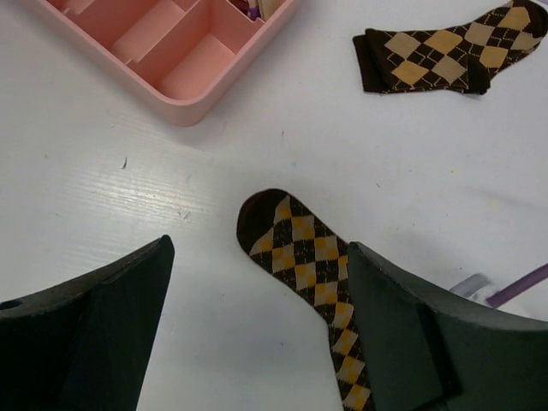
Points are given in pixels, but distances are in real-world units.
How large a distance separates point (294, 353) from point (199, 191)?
0.640 ft

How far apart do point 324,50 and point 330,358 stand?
0.350 metres

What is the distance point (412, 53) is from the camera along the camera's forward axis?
0.416 meters

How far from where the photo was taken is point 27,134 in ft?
1.029

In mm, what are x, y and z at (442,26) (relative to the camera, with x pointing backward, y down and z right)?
(-439, -241, 225)

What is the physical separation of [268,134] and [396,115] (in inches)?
6.46

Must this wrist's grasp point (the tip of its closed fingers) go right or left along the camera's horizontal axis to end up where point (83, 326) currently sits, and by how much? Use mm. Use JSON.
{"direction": "left", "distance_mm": 40}

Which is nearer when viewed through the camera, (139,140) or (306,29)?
(139,140)

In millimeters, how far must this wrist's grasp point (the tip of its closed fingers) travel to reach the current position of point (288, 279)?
213

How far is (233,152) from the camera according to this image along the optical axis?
357mm

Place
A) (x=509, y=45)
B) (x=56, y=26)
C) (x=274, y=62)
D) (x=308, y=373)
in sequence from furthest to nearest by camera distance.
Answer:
1. (x=509, y=45)
2. (x=274, y=62)
3. (x=308, y=373)
4. (x=56, y=26)

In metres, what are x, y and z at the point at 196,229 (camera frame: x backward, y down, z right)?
(-0.340, 0.022, -0.077)

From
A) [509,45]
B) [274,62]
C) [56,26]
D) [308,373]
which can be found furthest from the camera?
[509,45]

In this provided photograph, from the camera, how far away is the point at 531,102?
46.2 cm

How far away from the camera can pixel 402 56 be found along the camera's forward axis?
0.412 m

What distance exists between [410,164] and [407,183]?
0.024 m

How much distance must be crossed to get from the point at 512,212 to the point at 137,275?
483mm

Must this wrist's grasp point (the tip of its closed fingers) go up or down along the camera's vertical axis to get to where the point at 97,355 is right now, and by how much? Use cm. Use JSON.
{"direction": "down", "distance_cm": 2.1}

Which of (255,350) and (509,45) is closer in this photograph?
(255,350)

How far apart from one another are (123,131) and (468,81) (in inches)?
16.76

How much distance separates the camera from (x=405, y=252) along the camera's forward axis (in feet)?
1.283

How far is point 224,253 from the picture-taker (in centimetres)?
34.3

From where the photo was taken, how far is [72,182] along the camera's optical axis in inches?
12.51

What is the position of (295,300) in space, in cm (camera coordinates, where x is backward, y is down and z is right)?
(-35.5, 9.8, 2.4)

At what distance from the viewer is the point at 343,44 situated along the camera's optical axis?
1.320 feet

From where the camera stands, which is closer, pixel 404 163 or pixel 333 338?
pixel 333 338

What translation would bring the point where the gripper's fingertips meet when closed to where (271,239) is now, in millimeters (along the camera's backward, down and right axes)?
(-203, 15, 5)
